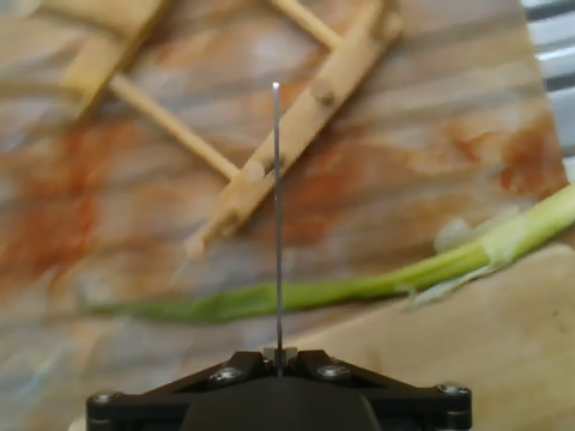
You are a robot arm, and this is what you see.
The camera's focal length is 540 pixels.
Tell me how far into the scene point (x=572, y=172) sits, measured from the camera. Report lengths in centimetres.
~31.3 cm
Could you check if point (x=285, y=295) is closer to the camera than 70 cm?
yes
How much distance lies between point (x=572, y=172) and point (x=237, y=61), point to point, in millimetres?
~204 mm
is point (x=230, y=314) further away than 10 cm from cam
yes
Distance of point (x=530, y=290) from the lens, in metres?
~0.310 m
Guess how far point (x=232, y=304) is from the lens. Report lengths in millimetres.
~342 mm
